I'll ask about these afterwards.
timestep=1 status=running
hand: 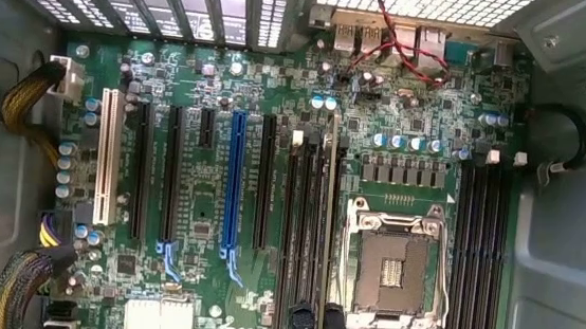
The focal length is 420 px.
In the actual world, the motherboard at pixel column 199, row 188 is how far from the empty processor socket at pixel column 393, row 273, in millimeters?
148mm
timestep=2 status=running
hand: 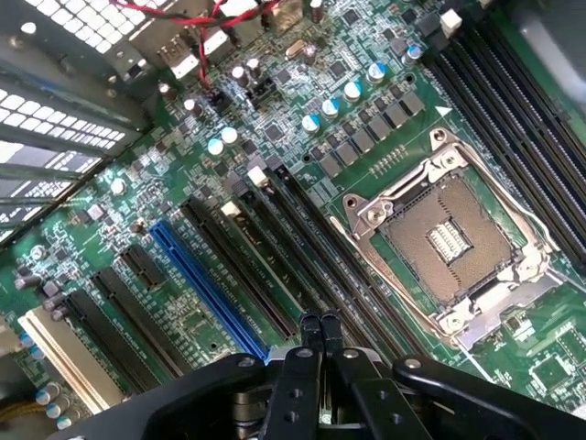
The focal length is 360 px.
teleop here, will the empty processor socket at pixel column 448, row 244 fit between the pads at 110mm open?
Yes
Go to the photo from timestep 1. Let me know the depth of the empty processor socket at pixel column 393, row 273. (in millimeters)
294mm
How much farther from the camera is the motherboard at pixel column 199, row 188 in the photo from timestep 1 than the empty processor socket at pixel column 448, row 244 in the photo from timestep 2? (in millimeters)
93mm
